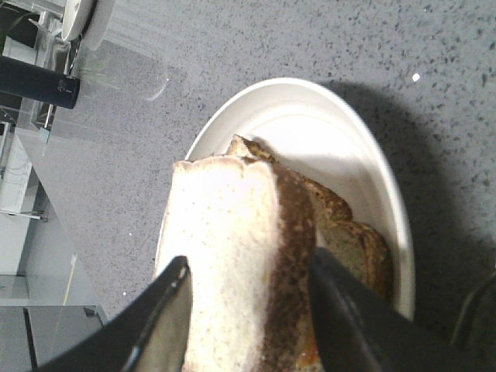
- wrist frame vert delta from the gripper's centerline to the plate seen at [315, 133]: 2.1 cm up.
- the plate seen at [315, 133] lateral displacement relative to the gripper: 3.4 cm right.
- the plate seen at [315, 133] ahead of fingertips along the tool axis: 10.1 cm.
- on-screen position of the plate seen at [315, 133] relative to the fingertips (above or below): Above.
